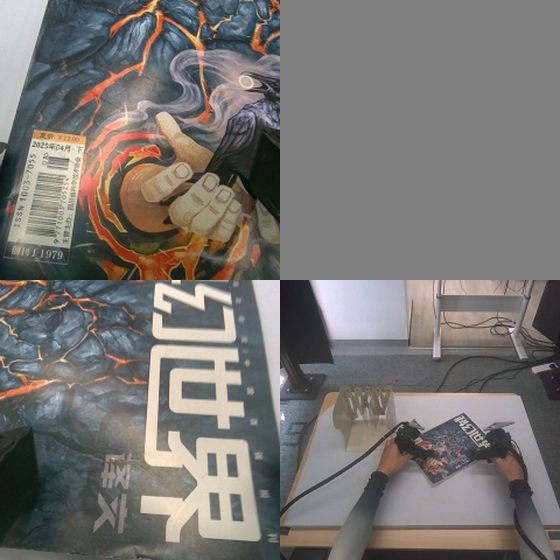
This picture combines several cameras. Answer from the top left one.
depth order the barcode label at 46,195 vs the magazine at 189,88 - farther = The magazine.
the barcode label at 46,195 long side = 40 millimetres.
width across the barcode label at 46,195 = 18 millimetres.
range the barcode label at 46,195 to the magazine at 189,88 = 67 millimetres.
